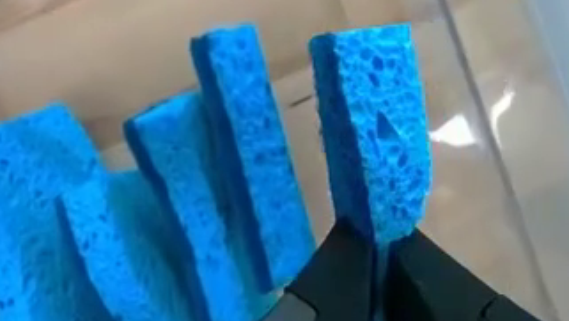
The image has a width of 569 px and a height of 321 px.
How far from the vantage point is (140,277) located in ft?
0.558

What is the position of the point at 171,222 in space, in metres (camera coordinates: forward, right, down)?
(0.179, -0.034, 0.019)

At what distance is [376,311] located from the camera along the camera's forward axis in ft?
0.295

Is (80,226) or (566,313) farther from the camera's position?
(566,313)

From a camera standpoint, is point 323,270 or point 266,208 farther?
point 266,208

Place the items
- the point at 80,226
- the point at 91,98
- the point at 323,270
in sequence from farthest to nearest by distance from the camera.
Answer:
the point at 91,98, the point at 80,226, the point at 323,270

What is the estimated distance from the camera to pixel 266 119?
13.3 cm

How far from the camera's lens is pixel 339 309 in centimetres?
6.9

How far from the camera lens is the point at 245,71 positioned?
0.431ft

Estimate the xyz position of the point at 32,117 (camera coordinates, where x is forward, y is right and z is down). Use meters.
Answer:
(0.204, -0.086, -0.015)

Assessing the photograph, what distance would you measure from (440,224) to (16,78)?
185 mm

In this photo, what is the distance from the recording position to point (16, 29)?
234 millimetres

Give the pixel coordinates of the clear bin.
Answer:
[504, 208]

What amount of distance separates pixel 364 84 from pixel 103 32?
0.561 ft

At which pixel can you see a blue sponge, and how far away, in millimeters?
(373, 146), 92 millimeters

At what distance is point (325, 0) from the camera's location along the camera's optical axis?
0.783 ft

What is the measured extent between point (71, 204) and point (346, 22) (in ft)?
0.432

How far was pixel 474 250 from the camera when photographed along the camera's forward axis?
0.824 feet

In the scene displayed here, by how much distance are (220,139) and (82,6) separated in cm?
12.9
